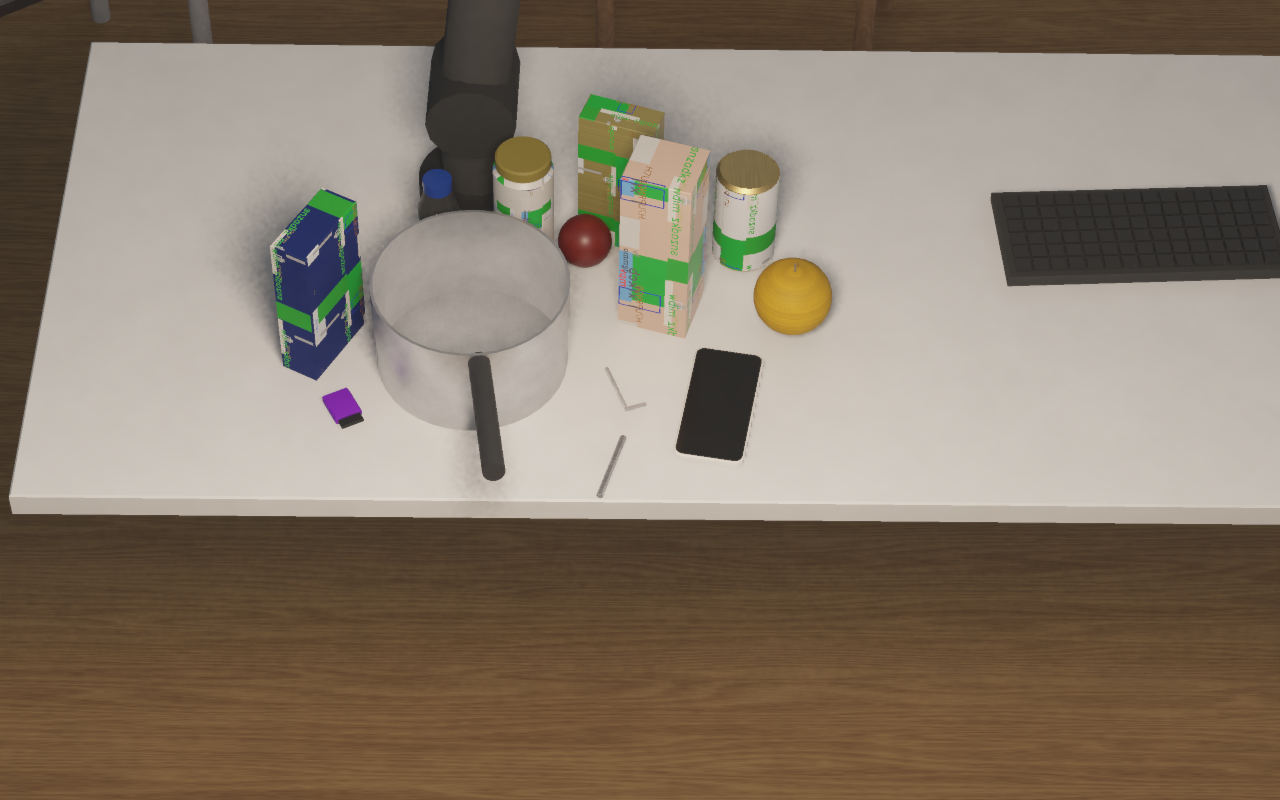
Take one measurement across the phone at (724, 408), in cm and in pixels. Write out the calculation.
Real span ≈ 7.1 cm
Opposite edges: (684, 400), (753, 414)
Apparent span = √((753 - 684)² + (414 - 400)²) = 70 px
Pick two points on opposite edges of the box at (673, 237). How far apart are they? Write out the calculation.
Real span ≈ 8.9 cm
Opposite edges: (620, 234), (705, 239)
Apparent span = √((705 - 620)² + (239 - 234)²) = 85 px
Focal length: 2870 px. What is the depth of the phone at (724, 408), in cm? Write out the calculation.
Depth = focal length × real span / apparent span = 2870 × 7.1 / 70 = 291.1 cm
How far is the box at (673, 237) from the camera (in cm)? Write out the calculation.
Depth = focal length × real span / apparent span = 2870 × 8.9 / 85 = 300.5 cm
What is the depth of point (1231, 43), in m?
4.55
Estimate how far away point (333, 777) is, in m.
3.61
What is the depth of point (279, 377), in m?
2.92
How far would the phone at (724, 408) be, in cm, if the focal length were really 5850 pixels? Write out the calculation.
Depth = focal length × real span / apparent span = 5850 × 7.1 / 70 = 593.4 cm
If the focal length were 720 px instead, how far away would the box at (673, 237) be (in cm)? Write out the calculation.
Depth = focal length × real span / apparent span = 720 × 8.9 / 85 = 75.4 cm
